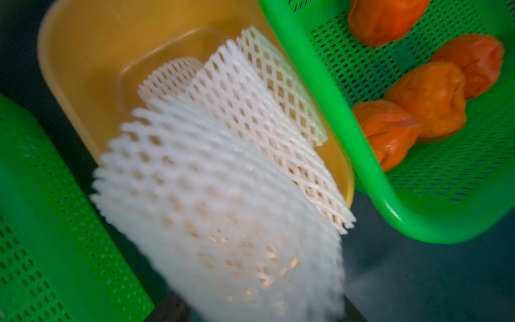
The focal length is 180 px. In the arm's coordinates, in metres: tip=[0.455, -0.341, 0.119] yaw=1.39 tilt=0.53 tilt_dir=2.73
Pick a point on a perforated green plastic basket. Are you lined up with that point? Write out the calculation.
Perforated green plastic basket: at (446, 195)
Going straight down, the gripper lands at: (242, 225)
Error right in the picture ~ 0.175 m
Error up in the picture ~ 0.033 m
Picture right, in the arm's axes = (cos(yaw), sin(yaw)) = (cos(1.39), sin(1.39)) = (0.180, 0.984)
Picture up, in the arm's axes = (-sin(yaw), cos(yaw)) = (-0.984, 0.180)
Move = error right * picture right + error up * picture up = 0.175 * (0.180, 0.984) + 0.033 * (-0.984, 0.180) = (-0.001, 0.178) m
Goal = tip + move = (0.455, -0.341) + (-0.001, 0.178) = (0.454, -0.163) m
Length of the move = sqrt((-0.001)**2 + 0.178**2) = 0.178 m
Lined up (within 0.02 m)? 0.178 >= 0.02, so no
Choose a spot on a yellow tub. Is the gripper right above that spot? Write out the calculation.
Yellow tub: at (104, 43)
Going straight down, the gripper lands at: (242, 225)
Error right in the picture ~ -0.116 m
Error up in the picture ~ 0.152 m
Picture right, in the arm's axes = (cos(yaw), sin(yaw)) = (cos(1.39), sin(1.39)) = (0.180, 0.984)
Picture up, in the arm's axes = (-sin(yaw), cos(yaw)) = (-0.984, 0.180)
Move = error right * picture right + error up * picture up = -0.116 * (0.180, 0.984) + 0.152 * (-0.984, 0.180) = (-0.170, -0.087) m
Goal = tip + move = (0.455, -0.341) + (-0.170, -0.087) = (0.285, -0.428) m
Length of the move = sqrt((-0.170)**2 + (-0.087)**2) = 0.191 m
Lined up (within 0.02 m)? 0.191 >= 0.02, so no
